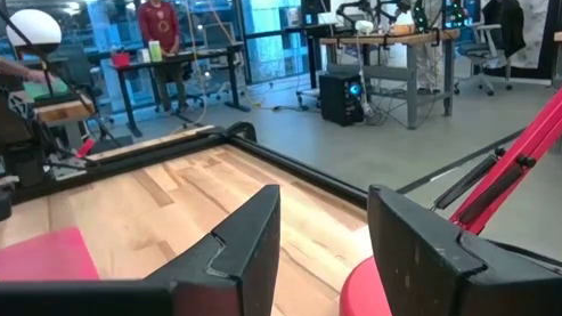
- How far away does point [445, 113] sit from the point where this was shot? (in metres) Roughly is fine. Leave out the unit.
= 3.5
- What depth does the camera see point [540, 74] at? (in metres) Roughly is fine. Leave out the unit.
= 3.7
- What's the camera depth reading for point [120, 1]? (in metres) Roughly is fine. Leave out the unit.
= 4.1
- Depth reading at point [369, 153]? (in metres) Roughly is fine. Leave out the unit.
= 2.8
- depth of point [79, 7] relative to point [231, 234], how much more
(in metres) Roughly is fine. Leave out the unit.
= 3.9
